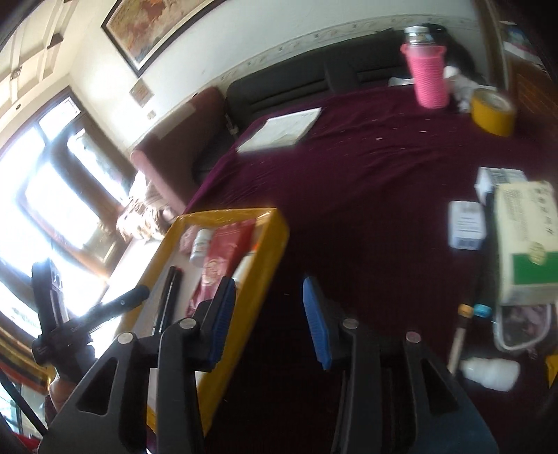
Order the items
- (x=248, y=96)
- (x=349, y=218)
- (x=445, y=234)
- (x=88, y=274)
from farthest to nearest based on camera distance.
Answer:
(x=88, y=274), (x=248, y=96), (x=349, y=218), (x=445, y=234)

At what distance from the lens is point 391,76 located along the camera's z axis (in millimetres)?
891

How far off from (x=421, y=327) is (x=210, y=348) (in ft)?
0.604

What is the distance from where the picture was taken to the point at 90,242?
2.206m

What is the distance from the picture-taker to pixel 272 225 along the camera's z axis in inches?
10.86

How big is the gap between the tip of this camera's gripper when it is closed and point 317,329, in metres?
0.052

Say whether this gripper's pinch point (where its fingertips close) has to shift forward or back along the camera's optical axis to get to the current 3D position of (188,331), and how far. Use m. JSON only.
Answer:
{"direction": "back", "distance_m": 0.057}

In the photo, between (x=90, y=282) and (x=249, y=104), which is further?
(x=90, y=282)

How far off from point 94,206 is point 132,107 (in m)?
1.426

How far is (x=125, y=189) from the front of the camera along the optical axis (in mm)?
2694

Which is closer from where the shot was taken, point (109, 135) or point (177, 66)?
point (177, 66)

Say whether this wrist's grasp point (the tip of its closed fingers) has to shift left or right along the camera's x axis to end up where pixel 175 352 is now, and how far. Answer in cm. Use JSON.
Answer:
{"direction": "left", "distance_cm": 3.3}

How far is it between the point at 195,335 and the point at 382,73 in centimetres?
147.7

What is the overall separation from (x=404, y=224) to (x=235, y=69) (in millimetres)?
1854

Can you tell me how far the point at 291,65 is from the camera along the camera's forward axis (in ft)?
3.707

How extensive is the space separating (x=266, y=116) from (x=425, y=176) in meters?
0.585

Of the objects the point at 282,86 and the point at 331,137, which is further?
the point at 282,86

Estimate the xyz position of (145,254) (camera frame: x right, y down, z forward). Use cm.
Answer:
(-139.6, 27.7, 213.6)

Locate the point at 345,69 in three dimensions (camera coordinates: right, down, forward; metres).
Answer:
(0.472, -0.988, 0.990)

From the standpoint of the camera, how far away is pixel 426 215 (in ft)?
0.679

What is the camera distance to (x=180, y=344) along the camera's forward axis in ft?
0.212

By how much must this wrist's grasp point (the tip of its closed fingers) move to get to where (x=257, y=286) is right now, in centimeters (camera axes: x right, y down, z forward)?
(-1.4, 2.9, 11.3)

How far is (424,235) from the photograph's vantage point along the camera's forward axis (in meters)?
0.196

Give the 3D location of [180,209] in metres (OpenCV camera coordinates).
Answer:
(-0.650, -0.148, 1.487)

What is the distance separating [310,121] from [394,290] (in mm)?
451

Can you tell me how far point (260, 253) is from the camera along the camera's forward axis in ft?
0.829

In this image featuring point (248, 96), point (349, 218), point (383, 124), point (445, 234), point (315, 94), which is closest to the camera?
point (445, 234)
